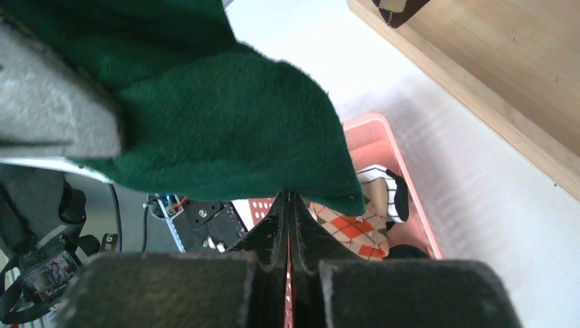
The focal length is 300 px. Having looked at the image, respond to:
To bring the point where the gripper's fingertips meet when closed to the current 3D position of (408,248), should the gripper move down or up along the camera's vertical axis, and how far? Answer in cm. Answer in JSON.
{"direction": "down", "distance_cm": 9.0}

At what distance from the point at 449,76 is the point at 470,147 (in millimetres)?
99

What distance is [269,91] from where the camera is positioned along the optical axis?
9.4 cm

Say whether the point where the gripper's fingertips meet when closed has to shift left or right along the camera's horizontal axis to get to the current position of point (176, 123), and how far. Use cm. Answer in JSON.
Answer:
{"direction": "left", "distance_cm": 3.3}

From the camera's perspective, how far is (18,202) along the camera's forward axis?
618 mm

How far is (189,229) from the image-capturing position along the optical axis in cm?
52.8

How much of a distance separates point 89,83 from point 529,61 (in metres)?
0.482

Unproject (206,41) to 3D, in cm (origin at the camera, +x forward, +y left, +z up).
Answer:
(10.2, 3.0, 4.3)

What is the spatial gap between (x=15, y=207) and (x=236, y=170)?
77.3 cm

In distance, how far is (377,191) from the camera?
1.236 feet

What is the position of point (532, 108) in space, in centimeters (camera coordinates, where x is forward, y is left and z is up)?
(36.7, -30.2, 7.0)

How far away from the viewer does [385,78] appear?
17.72 inches

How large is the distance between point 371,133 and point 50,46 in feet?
1.199

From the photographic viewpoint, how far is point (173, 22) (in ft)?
0.317

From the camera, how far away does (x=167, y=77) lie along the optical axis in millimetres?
86

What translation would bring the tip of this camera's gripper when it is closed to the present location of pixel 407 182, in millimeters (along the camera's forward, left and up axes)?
(183, -132, -4)

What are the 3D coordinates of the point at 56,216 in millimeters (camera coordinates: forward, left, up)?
(571, 462, -102)

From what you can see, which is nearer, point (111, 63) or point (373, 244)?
point (111, 63)

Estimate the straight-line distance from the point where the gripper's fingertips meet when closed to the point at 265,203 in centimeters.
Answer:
29.1

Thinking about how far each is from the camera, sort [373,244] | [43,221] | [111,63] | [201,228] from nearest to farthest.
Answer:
[111,63] < [373,244] < [201,228] < [43,221]

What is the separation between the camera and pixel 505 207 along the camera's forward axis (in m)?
0.363

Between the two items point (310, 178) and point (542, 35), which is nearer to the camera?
point (310, 178)

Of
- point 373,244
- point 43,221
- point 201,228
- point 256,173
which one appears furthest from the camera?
point 43,221

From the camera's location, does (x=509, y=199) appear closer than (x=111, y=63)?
No

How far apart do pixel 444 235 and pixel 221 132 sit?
1.239ft

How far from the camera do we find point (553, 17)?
1.235 feet

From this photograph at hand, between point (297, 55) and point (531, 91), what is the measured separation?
344 mm
